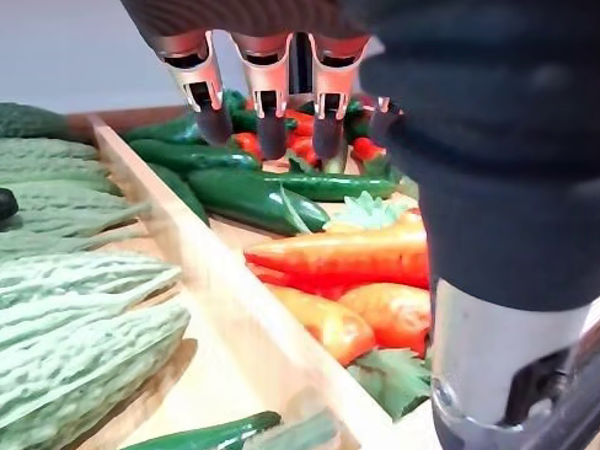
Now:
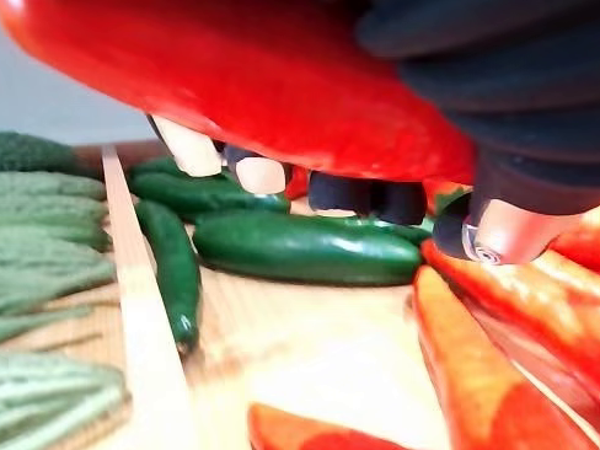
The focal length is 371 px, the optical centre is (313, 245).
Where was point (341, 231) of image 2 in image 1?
[302, 180]
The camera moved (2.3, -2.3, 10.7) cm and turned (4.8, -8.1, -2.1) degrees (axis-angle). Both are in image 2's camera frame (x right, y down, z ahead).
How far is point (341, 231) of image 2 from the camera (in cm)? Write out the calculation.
In image 1: (302, 180)
Lens distortion: small
With the camera's turn undone = (302, 180) rotated by (-4.8, 8.1, 2.1) degrees = (356, 212)
Disparity in y = 212 - 231 = -19 px
Pixels from centre = 212 - 245 = -33 px
Depth = (focal length * move down - pixels from centre * move ahead) / disparity = (371 * (-2.3) - (-33) * 10.7) / (-19) = (-853.3 - (-353.1)) / (-19) = -500.2 / (-19) = 26.3 cm
